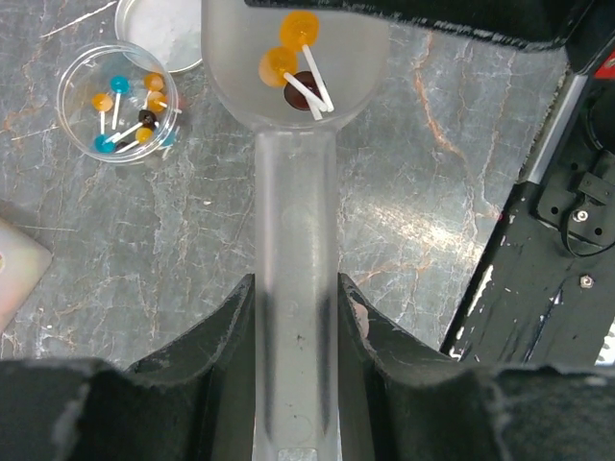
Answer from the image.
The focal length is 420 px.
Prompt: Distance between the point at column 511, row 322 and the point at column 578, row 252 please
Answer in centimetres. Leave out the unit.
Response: 8

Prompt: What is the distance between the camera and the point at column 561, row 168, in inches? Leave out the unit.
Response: 13

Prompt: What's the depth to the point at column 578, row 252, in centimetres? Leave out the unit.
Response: 34

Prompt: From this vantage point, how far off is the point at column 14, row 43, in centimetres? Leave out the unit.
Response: 34

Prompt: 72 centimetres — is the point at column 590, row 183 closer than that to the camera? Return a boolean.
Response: True

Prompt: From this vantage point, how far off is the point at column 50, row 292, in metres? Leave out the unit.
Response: 0.34

